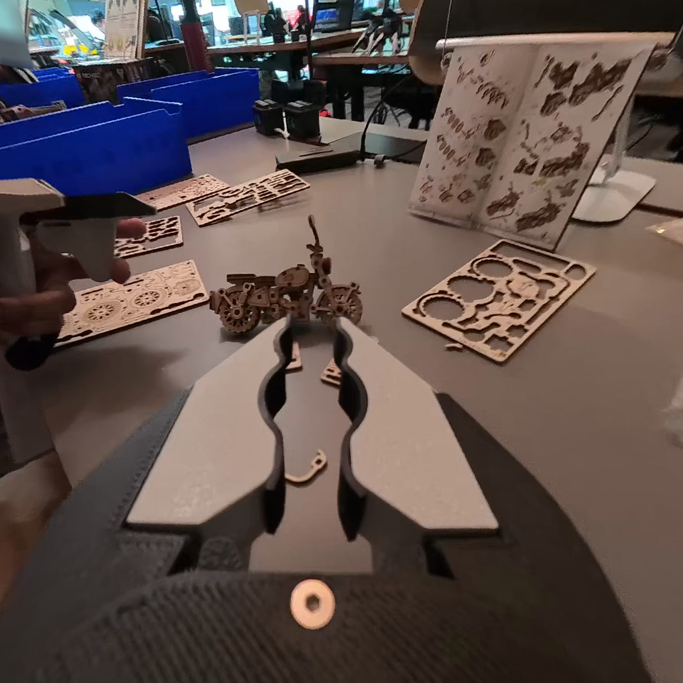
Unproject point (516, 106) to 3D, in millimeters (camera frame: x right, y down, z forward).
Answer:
(168, -228, 378)

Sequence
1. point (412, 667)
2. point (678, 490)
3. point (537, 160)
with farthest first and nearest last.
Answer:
point (537, 160)
point (678, 490)
point (412, 667)

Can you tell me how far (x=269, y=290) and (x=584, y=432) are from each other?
23.4 cm

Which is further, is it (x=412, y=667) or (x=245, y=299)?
(x=245, y=299)

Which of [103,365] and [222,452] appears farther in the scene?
[103,365]

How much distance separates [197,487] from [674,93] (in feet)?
1.503

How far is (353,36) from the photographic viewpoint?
7.740 ft

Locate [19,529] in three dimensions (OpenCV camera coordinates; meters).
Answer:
(-0.224, 0.131, 0.233)

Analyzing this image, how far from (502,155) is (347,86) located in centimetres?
213.9

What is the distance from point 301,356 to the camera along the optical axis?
284 millimetres

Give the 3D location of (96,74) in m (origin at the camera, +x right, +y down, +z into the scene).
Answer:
(-0.669, -0.720, 0.961)

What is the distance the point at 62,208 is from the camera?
239 mm

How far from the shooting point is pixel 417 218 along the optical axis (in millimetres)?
454

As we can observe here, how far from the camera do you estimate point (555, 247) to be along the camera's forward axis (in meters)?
0.377

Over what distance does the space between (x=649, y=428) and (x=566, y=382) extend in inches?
1.87

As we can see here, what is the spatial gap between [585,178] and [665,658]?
34.7cm

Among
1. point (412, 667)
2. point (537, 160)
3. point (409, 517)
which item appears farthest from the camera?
point (537, 160)

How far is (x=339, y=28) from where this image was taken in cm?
270.1

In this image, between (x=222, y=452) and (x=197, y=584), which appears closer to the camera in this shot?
(x=197, y=584)

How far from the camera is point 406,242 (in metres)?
0.412

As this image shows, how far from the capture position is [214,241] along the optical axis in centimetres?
44.1

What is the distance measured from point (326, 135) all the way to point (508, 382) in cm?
70.9

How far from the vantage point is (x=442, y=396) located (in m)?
0.095
